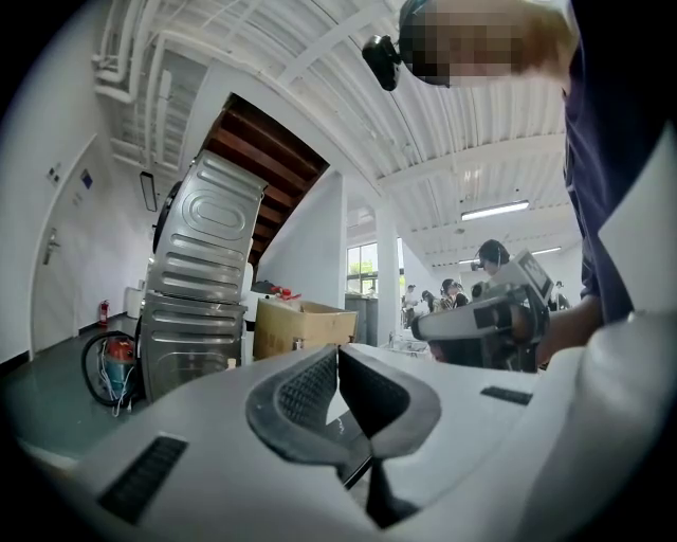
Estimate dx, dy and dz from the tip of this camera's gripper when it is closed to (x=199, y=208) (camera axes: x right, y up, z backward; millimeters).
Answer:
(-731, 367, -536)

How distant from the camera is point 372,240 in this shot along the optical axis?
13.084 ft

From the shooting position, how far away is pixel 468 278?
5.112 meters

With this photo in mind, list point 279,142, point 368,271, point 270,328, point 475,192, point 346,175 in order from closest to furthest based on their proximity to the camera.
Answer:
point 270,328
point 279,142
point 346,175
point 475,192
point 368,271

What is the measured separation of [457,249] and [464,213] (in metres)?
2.892

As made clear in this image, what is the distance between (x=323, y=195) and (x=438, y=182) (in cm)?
173.1

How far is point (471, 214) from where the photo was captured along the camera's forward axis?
6.700 ft

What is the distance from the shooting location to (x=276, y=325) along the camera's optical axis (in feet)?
2.962

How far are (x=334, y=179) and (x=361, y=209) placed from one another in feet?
4.087

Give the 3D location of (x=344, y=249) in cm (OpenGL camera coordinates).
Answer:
(6.3, 18.6, -156.1)

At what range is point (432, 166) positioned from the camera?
1596 mm

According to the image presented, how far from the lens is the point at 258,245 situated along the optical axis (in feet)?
7.557

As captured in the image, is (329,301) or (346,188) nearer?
(329,301)

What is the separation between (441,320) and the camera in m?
0.134

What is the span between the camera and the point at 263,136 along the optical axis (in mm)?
1204

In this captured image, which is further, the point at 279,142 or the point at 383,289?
the point at 383,289

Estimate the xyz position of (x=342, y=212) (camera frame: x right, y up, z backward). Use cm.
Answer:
(4.4, 58.8, -161.9)

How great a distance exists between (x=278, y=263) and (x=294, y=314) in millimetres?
1503

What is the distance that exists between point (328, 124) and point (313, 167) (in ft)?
1.844

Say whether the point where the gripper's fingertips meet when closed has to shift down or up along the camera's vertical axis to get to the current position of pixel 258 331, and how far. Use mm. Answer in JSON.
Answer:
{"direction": "down", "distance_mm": 409}

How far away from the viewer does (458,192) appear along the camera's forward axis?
6.734 feet

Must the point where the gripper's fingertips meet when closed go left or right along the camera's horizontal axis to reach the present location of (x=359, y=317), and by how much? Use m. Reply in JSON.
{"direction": "right", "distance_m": 0.244}

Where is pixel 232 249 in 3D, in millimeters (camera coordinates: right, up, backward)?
(-590, 105, -790)

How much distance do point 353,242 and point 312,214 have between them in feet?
7.771

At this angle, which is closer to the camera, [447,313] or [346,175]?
[447,313]

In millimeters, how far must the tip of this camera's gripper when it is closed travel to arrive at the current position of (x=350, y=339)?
1016

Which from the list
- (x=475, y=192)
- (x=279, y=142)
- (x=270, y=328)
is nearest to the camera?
(x=270, y=328)
